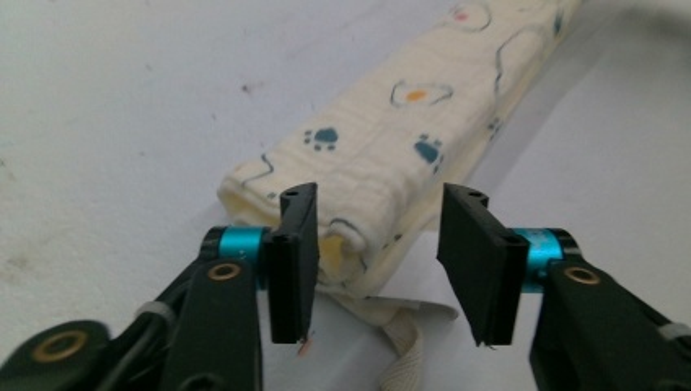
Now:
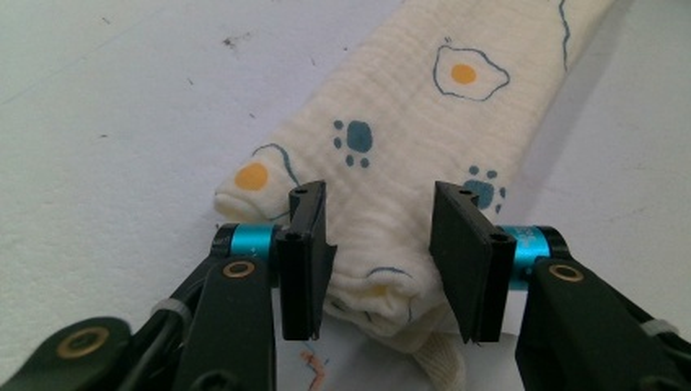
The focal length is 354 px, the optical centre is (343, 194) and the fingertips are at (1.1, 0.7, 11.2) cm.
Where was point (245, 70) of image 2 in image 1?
[258, 110]
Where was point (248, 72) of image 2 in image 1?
[260, 111]
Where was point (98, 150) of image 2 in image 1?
[137, 164]
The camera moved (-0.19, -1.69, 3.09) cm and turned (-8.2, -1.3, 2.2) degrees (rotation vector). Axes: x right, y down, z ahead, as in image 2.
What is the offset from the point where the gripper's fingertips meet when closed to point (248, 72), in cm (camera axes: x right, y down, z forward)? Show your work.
Match in image 1: (260, 111)
Lens distortion: small
With the camera's turn undone = (260, 111) rotated by (8.2, 1.3, -2.2) degrees = (261, 59)
Disparity in x = 261 - 248 = 13 px
Pixels from centre = 261 - 343 = -82 px
Depth = (focal length * move right - pixels from centre * move ahead) / disparity = (354 * (-0.19) - (-82) * 3.09) / 13 = (-67.26 - (-253.38)) / 13 = 186.12 / 13 = 14.3 cm
Right of the camera = (x - centre x) * depth / focal length = (248 - 343) * 14.3 / 354 = -3.8 cm
Down from the camera = (y - centre y) * depth / focal length = (72 - 194) * 14.3 / 354 = -4.9 cm
From the fingertips = (right, down, depth) - fingertips = (-3.8, -4.9, 14.3) - (1.1, 0.7, 11.2) = (-4.9, -5.6, 3.1) cm
Is that point where the fingertips would close? no
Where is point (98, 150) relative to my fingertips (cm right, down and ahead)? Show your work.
Match in image 1: (137, 164)
Lens distortion: small
With the camera's turn undone = (137, 164) rotated by (8.2, 1.3, -2.2) degrees = (141, 121)
Disparity in x = 141 - 98 = 43 px
Pixels from centre = 141 - 343 = -202 px
Depth = (focal length * move right - pixels from centre * move ahead) / disparity = (354 * (-0.19) - (-202) * 3.09) / 43 = (-67.26 - (-624.18)) / 43 = 556.92 / 43 = 13.0 cm
Right of the camera = (x - centre x) * depth / focal length = (98 - 343) * 13.0 / 354 = -9.0 cm
Down from the camera = (y - centre y) * depth / focal length = (150 - 194) * 13.0 / 354 = -1.6 cm
From the fingertips = (right, down, depth) - fingertips = (-9.0, -1.6, 13.0) - (1.1, 0.7, 11.2) = (-10.1, -2.3, 1.8) cm
Is that point where the fingertips would close? no
